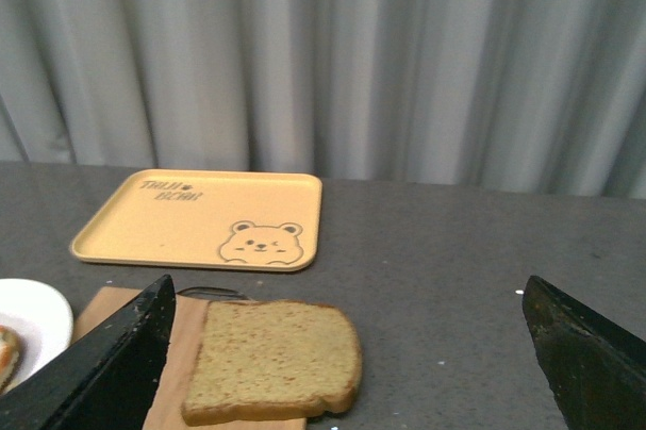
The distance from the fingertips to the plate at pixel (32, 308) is 44 cm.
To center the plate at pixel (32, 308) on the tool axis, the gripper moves 29 cm to the left and 25 cm down.
